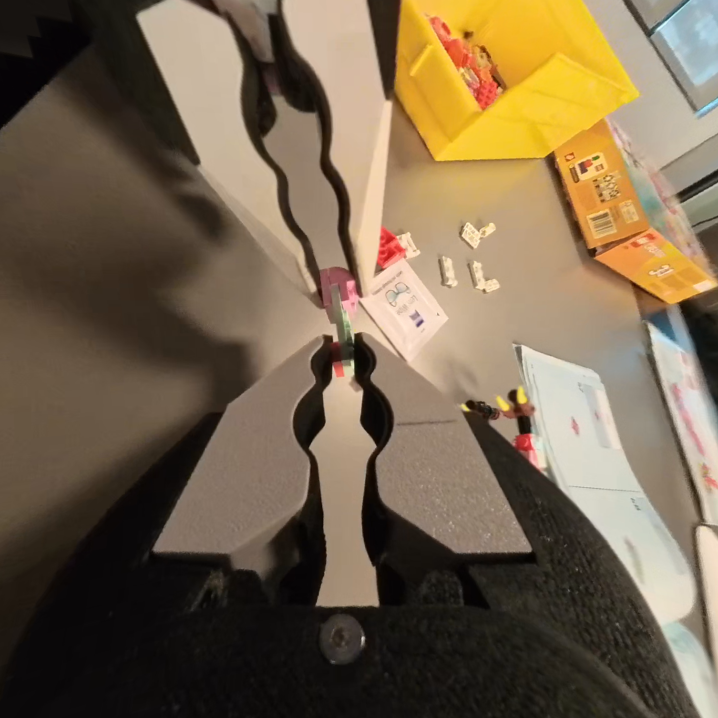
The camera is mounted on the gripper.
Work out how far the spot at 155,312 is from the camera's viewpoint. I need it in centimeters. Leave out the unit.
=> 14.6
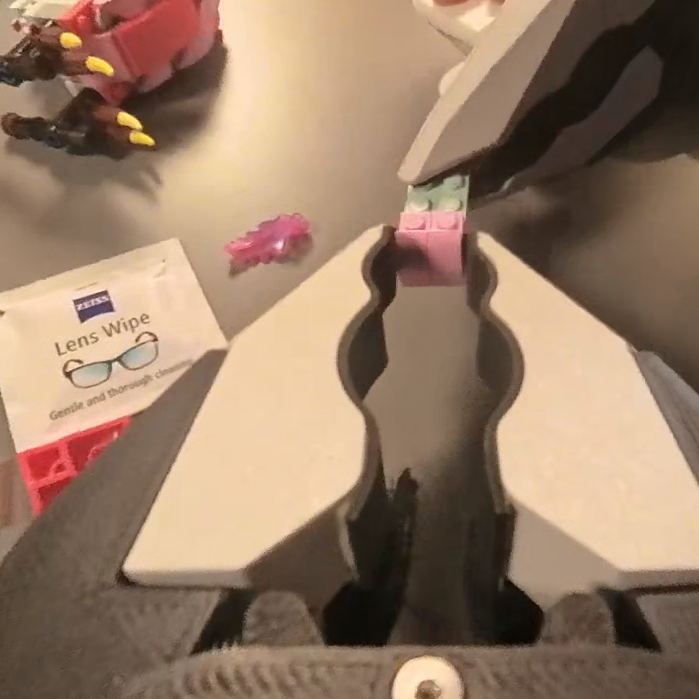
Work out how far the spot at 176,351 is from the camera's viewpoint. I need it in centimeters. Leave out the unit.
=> 17.6
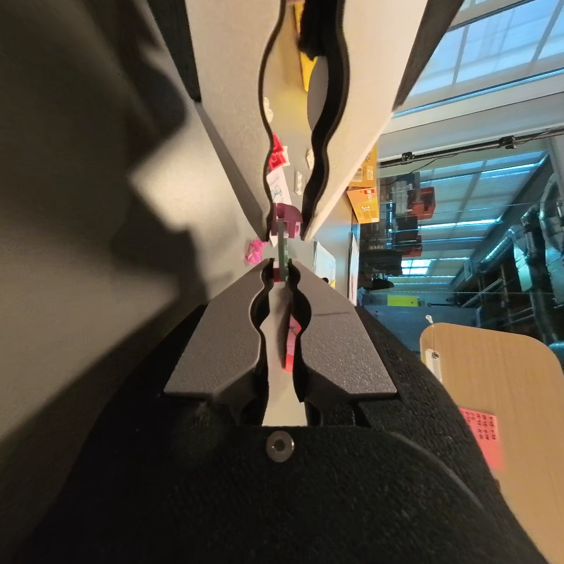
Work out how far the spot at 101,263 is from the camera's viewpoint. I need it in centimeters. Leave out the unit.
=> 8.0
